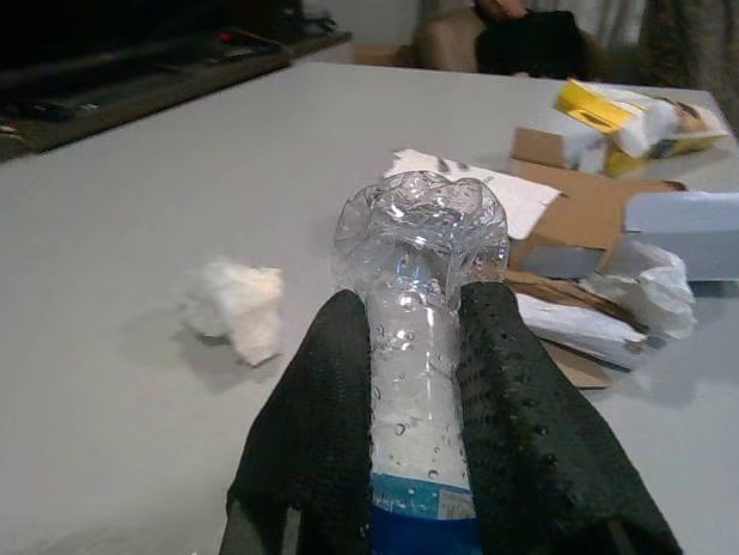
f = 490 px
The spot at (x=124, y=318) or the tissue ball at (x=236, y=308): which one is farther away from the camera?
[a] the spot at (x=124, y=318)
[b] the tissue ball at (x=236, y=308)

[a]

Could you estimate how far the spot at (x=551, y=427) is from the camera?
[a] 396 mm
[b] 60 mm
[c] 211 mm
[d] 113 mm

[b]

Find the distance between the spot at (x=32, y=528) and the camera.
[a] 111 mm
[b] 195 mm
[c] 36 mm
[d] 64 mm

[b]

Does the spot at (x=459, y=308) appear closer to the camera than the spot at (x=481, y=502) in this picture?
[a] No
[b] Yes

[a]

How far away does the spot at (x=139, y=349) sit from the point where this was shot?
[a] 279 mm
[b] 433 mm

[a]

Looking at this photo, what's the depth of the spot at (x=504, y=477)?
[a] 28 mm
[b] 61 mm

[b]

how far apart the tissue ball at (x=236, y=308) and the spot at (x=481, y=502)
[a] 204 mm
[b] 2099 mm
[c] 444 mm
[d] 965 mm

[a]

How far off is the spot at (x=32, y=528) from the spot at (x=124, y=318)?
[a] 258 mm
[b] 131 mm
[c] 67 mm
[d] 34 mm

[b]

